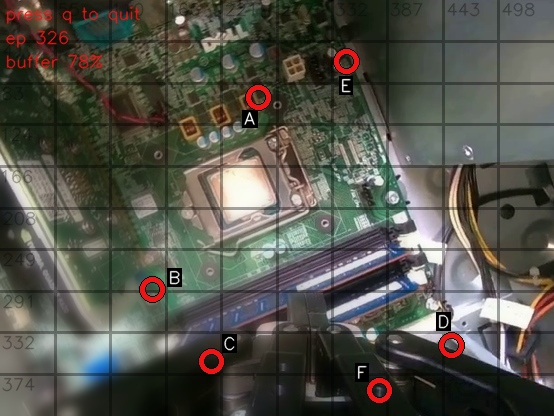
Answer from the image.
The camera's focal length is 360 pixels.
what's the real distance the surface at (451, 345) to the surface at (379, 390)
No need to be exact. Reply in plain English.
They're about 18 centimeters apart.
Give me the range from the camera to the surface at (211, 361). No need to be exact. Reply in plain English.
Roughly 10 centimeters.
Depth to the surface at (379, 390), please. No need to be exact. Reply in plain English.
It's roughly 8 centimeters from the lens.
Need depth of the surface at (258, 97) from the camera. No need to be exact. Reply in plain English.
I'd estimate 21 centimeters.
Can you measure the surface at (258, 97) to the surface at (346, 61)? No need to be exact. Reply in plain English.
approx 6 centimeters
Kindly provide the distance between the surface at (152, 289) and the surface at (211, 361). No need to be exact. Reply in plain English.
Around 12 centimeters, point to point.
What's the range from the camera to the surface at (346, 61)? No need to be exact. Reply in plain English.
Maybe 21 centimeters.
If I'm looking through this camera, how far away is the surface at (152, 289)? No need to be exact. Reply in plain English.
It's roughly 21 centimeters from the lens.
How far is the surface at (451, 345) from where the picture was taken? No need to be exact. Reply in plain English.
Estimated at 23 centimeters.
